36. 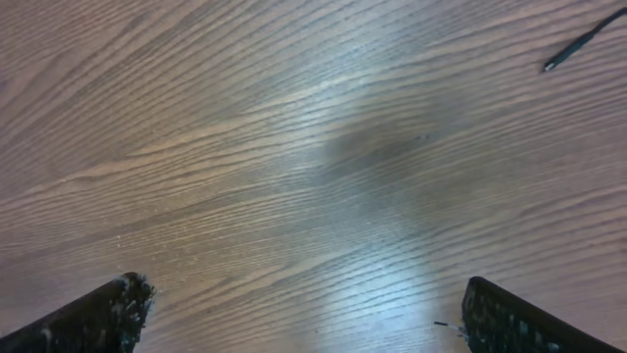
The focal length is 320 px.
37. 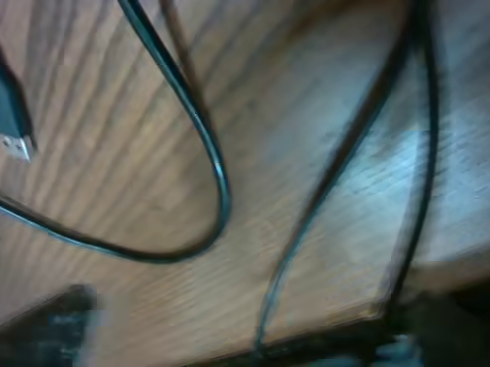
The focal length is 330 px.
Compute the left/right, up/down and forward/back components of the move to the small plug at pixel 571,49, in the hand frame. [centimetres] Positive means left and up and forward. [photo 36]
(-21, 6, 20)
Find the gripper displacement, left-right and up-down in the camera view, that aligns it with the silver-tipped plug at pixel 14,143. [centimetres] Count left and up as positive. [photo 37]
(11, 3)
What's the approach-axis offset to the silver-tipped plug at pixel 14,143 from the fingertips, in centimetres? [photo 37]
7
